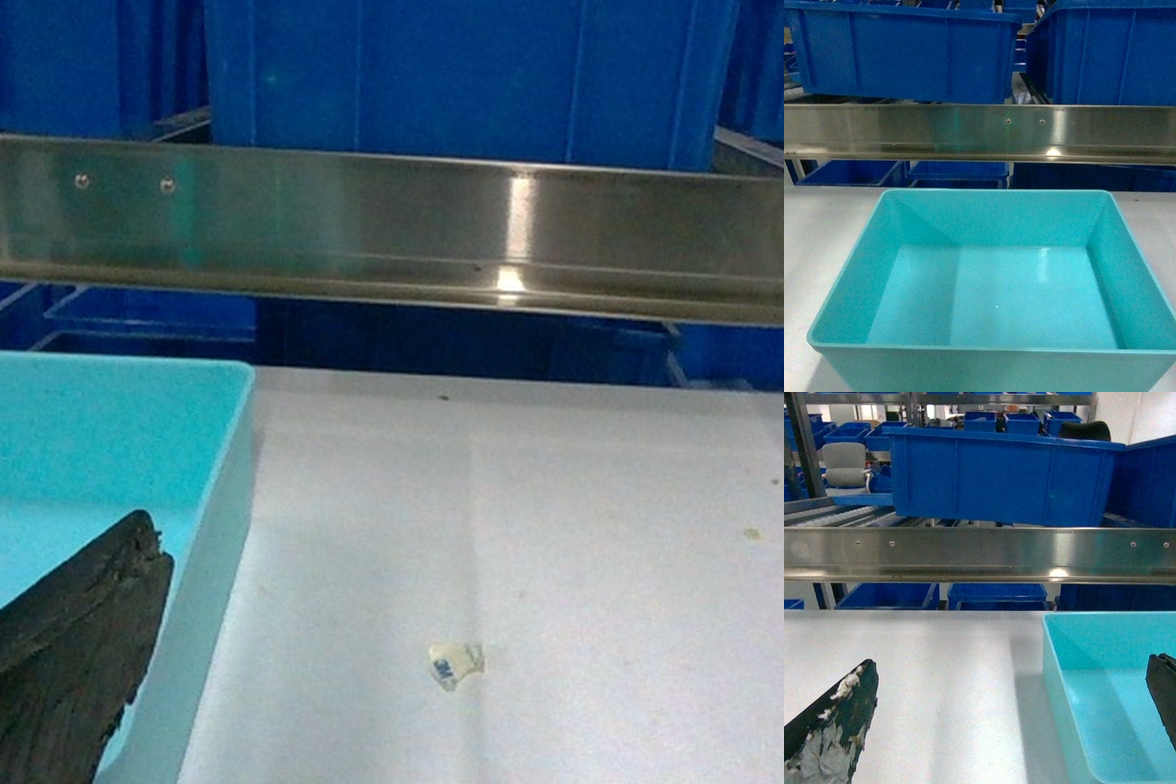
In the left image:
The gripper-frame vertical offset from the gripper line to the small paper scrap @ (458, 666) comes out to twenty-six centimetres down.
The along-axis distance from the fingertips to the small paper scrap @ (458, 666) works out to twenty centimetres.
